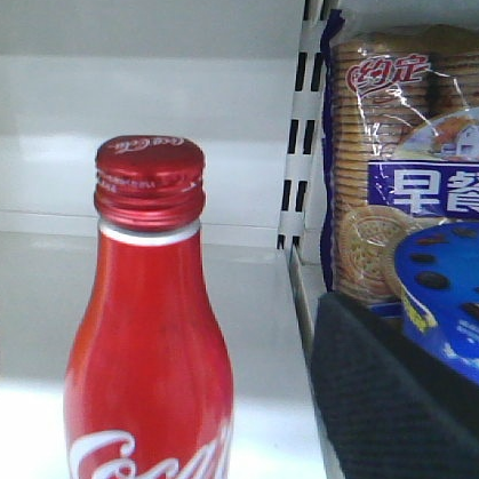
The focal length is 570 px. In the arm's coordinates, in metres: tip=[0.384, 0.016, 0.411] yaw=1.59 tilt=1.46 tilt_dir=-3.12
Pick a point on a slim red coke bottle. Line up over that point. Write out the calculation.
Slim red coke bottle: at (150, 376)
Spot straight below the gripper: below the image
Error right in the image ~ -0.002 m
Error up in the image ~ 0.013 m
Image right, in the arm's axes = (cos(yaw), sin(yaw)) = (cos(1.59), sin(1.59)) = (-0.019, 1.000)
Image up, in the arm's axes = (-sin(yaw), cos(yaw)) = (-1.000, -0.019)
Move = error right * image right + error up * image up = -0.002 * (-0.019, 1.000) + 0.013 * (-1.000, -0.019) = (-0.013, -0.002) m
Target = tip + move = (0.384, 0.016) + (-0.013, -0.002) = (0.371, 0.014) m
Length of the move = sqrt((-0.013)**2 + (-0.002)**2) = 0.013 m
Lined up to begin with (within 0.02 m)? 0.013 < 0.02, so yes
